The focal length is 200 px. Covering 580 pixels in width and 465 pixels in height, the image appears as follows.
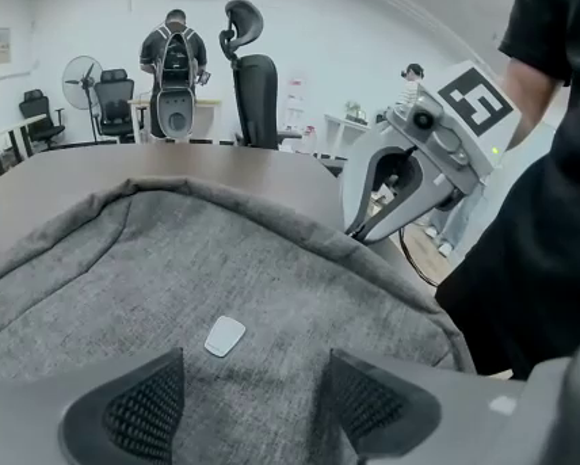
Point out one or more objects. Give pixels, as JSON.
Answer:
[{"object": "small white tag", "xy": [225, 335]}]

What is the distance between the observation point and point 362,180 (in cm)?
17.2

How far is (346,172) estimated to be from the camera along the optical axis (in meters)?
0.178

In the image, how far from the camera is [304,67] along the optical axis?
244.9 centimetres

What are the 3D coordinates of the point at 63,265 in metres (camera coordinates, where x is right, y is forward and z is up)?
(-0.205, 0.117, -0.025)

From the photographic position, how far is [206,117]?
250.1 cm

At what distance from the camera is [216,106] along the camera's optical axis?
6.228 ft

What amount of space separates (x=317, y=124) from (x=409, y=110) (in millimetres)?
3187

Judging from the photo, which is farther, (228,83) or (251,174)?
(228,83)

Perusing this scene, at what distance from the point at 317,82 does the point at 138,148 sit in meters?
3.042

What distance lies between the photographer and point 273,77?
1.758 feet

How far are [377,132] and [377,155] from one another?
26 mm

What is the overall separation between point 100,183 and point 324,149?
3.333 metres

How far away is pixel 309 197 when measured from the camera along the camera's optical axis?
326mm

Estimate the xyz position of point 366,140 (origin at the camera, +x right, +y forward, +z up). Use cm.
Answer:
(7.1, 18.0, 8.4)

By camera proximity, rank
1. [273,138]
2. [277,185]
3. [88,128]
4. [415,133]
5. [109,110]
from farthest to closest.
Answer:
[88,128] → [109,110] → [273,138] → [277,185] → [415,133]

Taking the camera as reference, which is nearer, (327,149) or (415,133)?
(415,133)

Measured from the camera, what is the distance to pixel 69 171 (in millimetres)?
245
